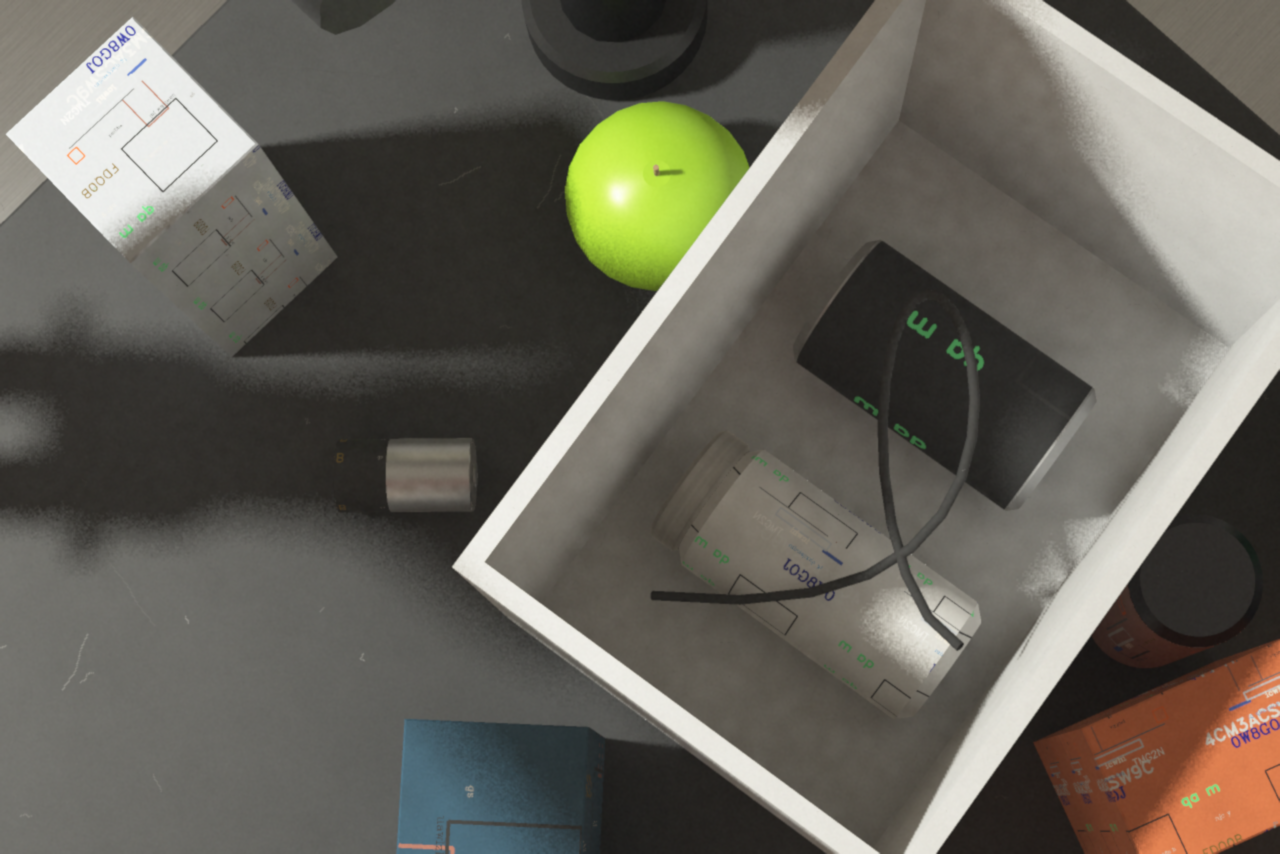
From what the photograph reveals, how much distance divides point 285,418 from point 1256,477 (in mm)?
442

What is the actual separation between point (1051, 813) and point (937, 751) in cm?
5.7

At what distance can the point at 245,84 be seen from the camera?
1.148 m

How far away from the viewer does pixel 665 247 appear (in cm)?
105.9

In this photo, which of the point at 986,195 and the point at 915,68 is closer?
the point at 915,68

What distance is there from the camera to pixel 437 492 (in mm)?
1083

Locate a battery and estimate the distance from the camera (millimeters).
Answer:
(405, 475), 1082 millimeters

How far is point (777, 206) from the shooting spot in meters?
0.966

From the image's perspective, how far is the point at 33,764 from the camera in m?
1.100

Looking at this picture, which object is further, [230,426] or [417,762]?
[230,426]

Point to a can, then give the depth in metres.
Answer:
(1184, 595), 0.959 metres

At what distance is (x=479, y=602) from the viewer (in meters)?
1.104

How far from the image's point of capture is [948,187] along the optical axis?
3.687ft

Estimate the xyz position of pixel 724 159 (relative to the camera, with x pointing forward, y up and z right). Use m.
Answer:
(1.064, 0.117, 0.037)

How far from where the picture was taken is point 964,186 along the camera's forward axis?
112.4 centimetres

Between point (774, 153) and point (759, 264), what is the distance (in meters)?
0.125

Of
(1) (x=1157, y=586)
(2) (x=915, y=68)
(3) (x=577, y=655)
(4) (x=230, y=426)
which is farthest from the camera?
(4) (x=230, y=426)

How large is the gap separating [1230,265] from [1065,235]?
0.404 ft

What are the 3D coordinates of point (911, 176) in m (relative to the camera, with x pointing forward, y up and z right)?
(1.125, 0.116, 0.125)
